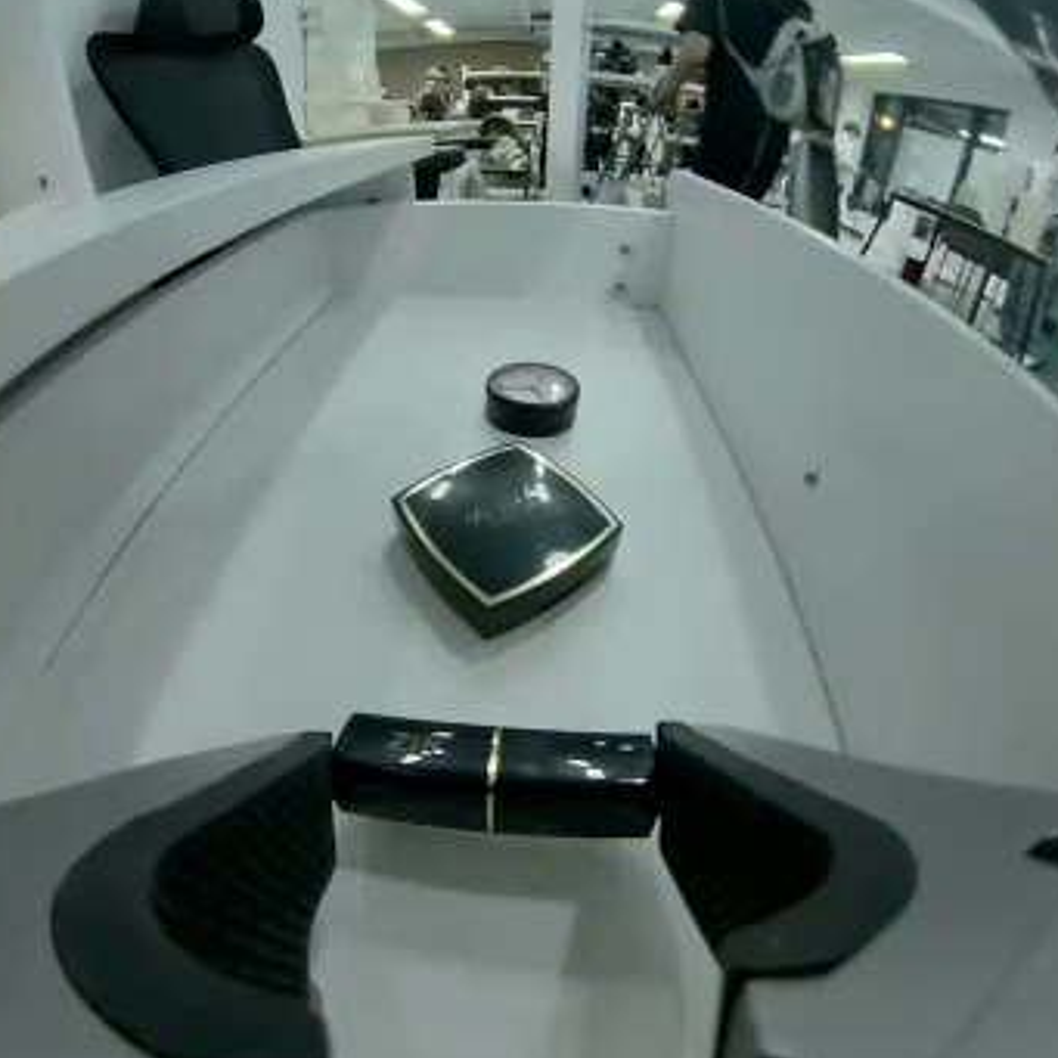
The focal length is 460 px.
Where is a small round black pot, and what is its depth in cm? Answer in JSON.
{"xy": [529, 398], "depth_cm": 22.7}
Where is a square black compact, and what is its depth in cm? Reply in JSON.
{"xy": [510, 532], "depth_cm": 16.0}
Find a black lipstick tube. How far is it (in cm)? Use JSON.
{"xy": [494, 777], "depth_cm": 9.7}
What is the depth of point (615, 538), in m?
0.165
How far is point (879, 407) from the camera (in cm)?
11.8
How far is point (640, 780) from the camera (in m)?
0.097
